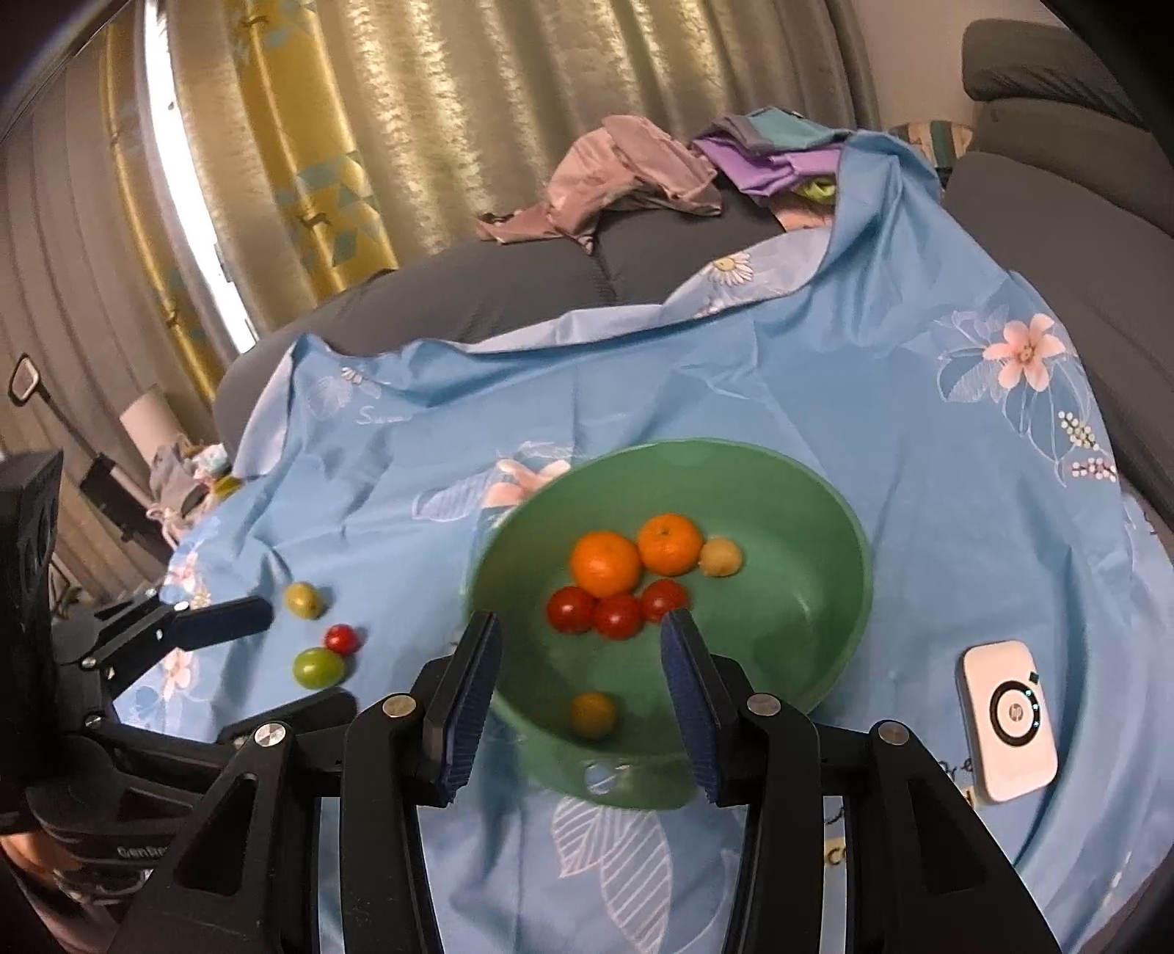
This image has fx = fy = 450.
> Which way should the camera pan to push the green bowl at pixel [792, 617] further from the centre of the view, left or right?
Left
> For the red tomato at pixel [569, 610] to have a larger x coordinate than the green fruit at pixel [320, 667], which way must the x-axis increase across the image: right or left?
Right
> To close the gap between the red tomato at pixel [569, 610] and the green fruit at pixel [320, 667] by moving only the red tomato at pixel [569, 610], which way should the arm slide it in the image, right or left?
Left
